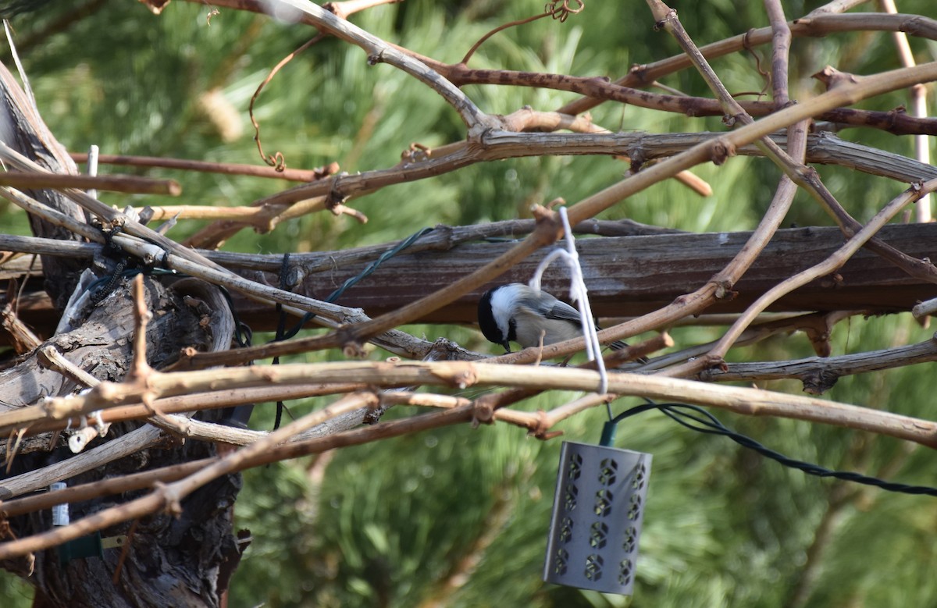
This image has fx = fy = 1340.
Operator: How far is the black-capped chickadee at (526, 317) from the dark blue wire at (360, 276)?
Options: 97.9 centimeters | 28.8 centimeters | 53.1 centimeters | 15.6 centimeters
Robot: 28.8 centimeters
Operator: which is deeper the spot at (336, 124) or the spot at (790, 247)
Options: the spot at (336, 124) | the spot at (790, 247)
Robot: the spot at (336, 124)
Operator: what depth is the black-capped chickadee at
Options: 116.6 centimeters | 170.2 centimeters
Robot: 116.6 centimeters
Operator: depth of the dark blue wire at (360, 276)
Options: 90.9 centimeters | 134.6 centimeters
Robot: 90.9 centimeters
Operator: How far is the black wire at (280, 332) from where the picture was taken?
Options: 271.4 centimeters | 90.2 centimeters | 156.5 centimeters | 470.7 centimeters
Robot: 90.2 centimeters
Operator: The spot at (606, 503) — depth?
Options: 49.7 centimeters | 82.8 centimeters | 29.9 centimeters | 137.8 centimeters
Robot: 82.8 centimeters
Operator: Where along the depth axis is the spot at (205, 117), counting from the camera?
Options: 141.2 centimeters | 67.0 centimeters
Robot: 141.2 centimeters
